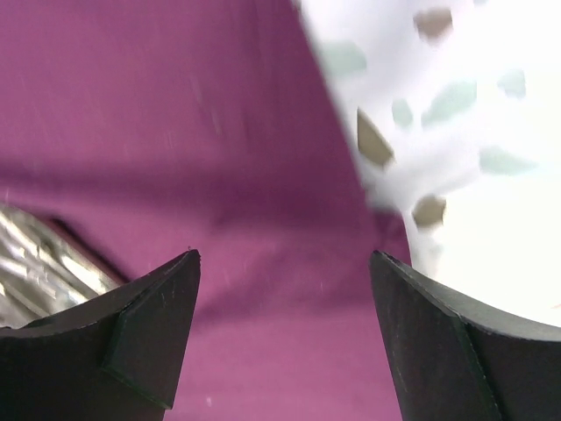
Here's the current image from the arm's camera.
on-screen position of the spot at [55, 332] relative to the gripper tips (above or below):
below
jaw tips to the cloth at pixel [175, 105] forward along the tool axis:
0.043 meters
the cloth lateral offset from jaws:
left by 0.045 meters
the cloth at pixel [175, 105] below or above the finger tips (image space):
above
